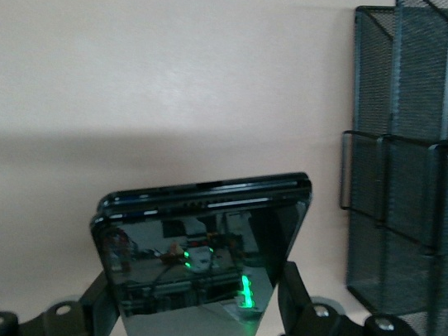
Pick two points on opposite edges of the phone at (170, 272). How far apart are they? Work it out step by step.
Actual size ≈ 6.3 cm
Endpoints: (108, 279), (285, 260)
Size in the image = √((285 - 108)² + (279 - 260)²) = 178 px
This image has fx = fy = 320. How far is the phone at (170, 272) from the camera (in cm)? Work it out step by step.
Distance from the camera = focal length × actual size / size in the image = 320 × 6.3 / 178 = 11.3 cm
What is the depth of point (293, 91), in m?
0.350
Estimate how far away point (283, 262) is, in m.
0.121
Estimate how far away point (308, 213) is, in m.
0.371
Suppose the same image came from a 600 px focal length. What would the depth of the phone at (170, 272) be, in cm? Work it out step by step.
Distance from the camera = focal length × actual size / size in the image = 600 × 6.3 / 178 = 21.2 cm
